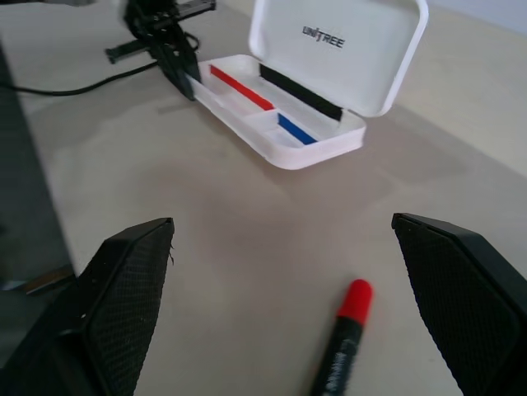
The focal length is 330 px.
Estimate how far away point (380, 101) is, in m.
0.287
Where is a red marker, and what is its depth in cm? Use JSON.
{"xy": [332, 379], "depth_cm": 18.1}
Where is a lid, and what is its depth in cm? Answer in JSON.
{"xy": [348, 49], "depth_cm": 29.7}
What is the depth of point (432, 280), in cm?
8.0
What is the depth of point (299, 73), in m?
0.356
